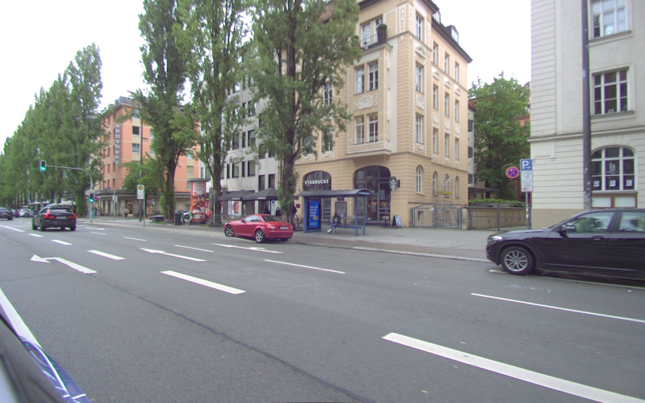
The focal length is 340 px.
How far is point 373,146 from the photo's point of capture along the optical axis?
2587 cm

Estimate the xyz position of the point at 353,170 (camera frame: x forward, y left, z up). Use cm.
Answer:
(2803, -303, 246)

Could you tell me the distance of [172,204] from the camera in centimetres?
3419

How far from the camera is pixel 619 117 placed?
55.8ft

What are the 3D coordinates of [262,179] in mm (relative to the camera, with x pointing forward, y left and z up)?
(37126, 6129, 2263)

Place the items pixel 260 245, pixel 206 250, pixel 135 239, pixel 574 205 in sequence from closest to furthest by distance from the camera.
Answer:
pixel 206 250, pixel 260 245, pixel 135 239, pixel 574 205

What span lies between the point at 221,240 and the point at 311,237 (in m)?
4.86

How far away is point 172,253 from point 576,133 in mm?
20669

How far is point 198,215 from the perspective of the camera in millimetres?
30995

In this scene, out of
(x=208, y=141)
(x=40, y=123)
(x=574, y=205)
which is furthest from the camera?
(x=40, y=123)

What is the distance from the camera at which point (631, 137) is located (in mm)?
16726

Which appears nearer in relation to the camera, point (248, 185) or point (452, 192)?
point (452, 192)

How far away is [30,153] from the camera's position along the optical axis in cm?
7758

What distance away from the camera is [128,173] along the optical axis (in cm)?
5690

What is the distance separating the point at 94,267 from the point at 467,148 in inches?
1468

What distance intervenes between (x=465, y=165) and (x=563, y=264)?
31.2 m

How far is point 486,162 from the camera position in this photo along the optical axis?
54.5m

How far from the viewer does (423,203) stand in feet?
86.6

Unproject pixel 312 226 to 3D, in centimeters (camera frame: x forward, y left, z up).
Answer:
(2142, 31, -162)

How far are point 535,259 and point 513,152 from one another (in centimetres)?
4887

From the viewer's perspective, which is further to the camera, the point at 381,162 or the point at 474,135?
the point at 474,135

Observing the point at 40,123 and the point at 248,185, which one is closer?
the point at 248,185

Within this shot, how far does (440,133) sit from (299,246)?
2260 cm
